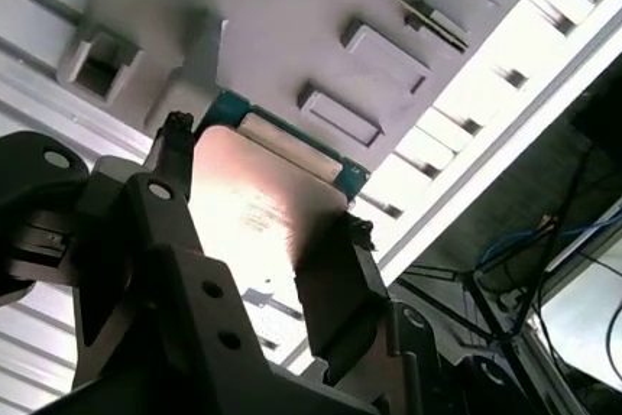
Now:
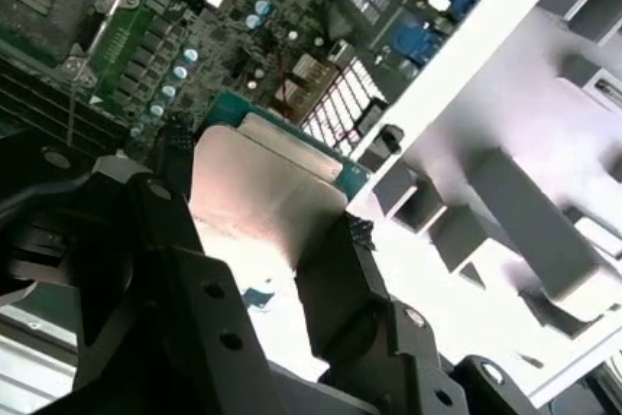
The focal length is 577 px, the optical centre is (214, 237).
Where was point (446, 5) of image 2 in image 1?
out of view
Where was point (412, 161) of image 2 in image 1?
[114, 26]
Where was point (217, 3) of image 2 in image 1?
out of view
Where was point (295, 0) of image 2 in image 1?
out of view
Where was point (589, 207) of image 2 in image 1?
[327, 83]
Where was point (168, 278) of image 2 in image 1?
on the gripper
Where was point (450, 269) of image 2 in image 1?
hidden
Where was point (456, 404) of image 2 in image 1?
on the gripper
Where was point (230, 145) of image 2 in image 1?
moved
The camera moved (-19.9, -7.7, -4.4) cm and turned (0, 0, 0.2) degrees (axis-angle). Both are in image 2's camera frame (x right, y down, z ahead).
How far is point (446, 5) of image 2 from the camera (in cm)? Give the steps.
Match in image 1: out of view, so can't triangulate
Depth by eye ~ 22.3 cm
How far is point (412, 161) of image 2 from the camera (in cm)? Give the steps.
Match in image 1: (114, 26)
Lens distortion: small
Corrected for the turn = (114, 26) rotated by (0, 0, -0.2) degrees = (113, 26)
Parallax in x = 113 - 412 = -299 px
Pixels from centre = 113 - 214 = -101 px
Depth = (focal length * move right - pixels from centre * move ahead) / parallax = (577 * (-19.9) - (-101) * (-4.4)) / (-299) = (-11482.3 - 444.4) / (-299) = -11926.7 / (-299) = 39.9 cm
